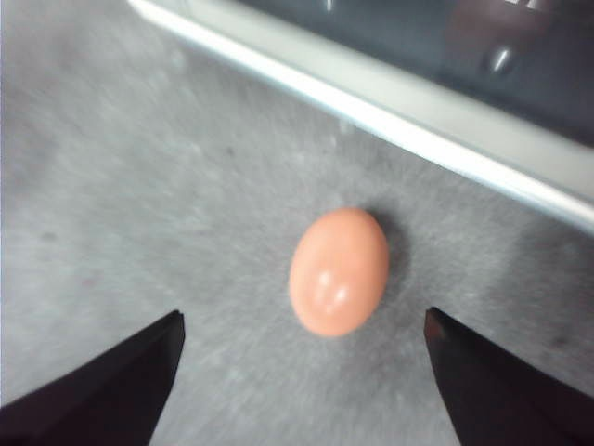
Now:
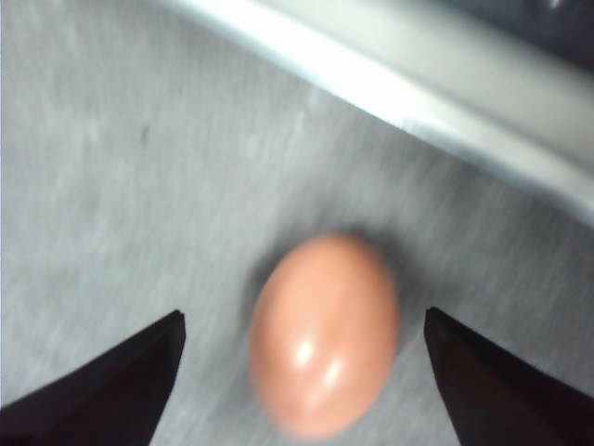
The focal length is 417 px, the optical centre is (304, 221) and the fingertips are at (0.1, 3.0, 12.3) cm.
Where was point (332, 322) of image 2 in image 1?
[343, 262]
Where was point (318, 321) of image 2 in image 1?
[334, 262]
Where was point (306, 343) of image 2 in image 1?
[326, 275]
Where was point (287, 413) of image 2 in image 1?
[314, 318]
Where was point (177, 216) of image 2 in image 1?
[248, 205]
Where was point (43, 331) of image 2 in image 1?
[153, 282]
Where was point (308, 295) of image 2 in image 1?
[328, 245]
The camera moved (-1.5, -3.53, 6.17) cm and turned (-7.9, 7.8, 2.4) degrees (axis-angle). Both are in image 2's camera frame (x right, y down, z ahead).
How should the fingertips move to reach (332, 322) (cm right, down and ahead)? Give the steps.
In image 1: (343, 262)
Lens distortion: small
Without the rotation = (343, 262) rotated by (7.9, -7.8, -2.4) degrees = (286, 204)
Shift in y = 204 − 322 = -118 px
Pixels from centre = 204 − 221 = -17 px
Depth = (focal length × move down − pixels from centre × move ahead) / shift = (417 × (-3.53) − (-17) × 6.17) / (-118) = (-1472.01 − (-104.89)) / (-118) = -1367.12 / (-118) = 11.6 cm
Right of the camera = (x − centre x) × depth / focal length = (332 − 304) × 11.6 / 417 = 0.8 cm
Down from the camera = (y − centre y) × depth / focal length = (322 − 221) × 11.6 / 417 = 2.8 cm
From the fingertips = (right, down, depth) − fingertips = (0.8, 2.8, 11.6) − (0.1, 3.0, 12.3) = (0.7, -0.2, -0.7) cm
Between the fingers? yes
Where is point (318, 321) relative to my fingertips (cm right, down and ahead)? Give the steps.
In image 1: (334, 262)
Lens distortion: small
Without the rotation = (334, 262) rotated by (7.9, -7.8, -2.4) degrees = (278, 204)
Shift in y = 204 − 321 = -117 px
Pixels from centre = 204 − 221 = -17 px
Depth = (focal length × move down − pixels from centre × move ahead) / shift = (417 × (-3.53) − (-17) × 6.17) / (-117) = (-1472.01 − (-104.89)) / (-117) = -1367.12 / (-117) = 11.7 cm
Right of the camera = (x − centre x) × depth / focal length = (318 − 304) × 11.7 / 417 = 0.4 cm
Down from the camera = (y − centre y) × depth / focal length = (321 − 221) × 11.7 / 417 = 2.8 cm
From the fingertips = (right, down, depth) − fingertips = (0.4, 2.8, 11.7) − (0.1, 3.0, 12.3) = (0.3, -0.2, -0.6) cm
Between the fingers? yes
